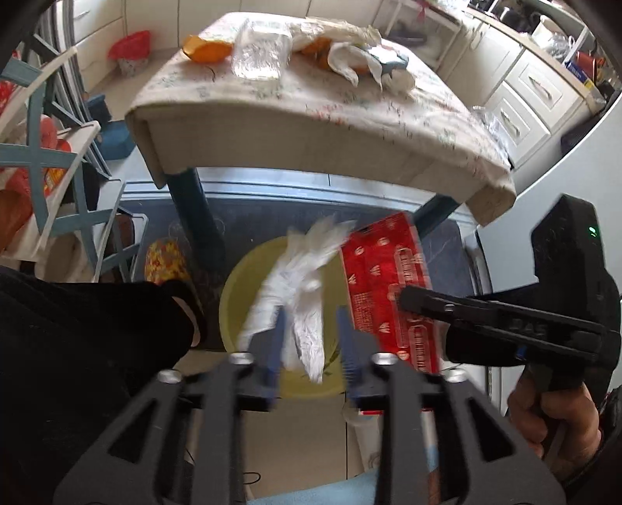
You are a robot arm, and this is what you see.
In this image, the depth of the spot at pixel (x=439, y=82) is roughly 35.6 centimeters.
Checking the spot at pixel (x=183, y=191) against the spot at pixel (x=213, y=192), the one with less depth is the spot at pixel (x=183, y=191).
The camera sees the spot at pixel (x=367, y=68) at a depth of 21.2 centimeters.
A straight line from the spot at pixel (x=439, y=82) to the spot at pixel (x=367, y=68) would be 29.3 centimeters long.
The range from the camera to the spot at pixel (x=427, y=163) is 24.3 centimeters.
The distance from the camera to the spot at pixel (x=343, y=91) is 21.6 centimeters.
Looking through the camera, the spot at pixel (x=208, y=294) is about 50.9 centimeters away.
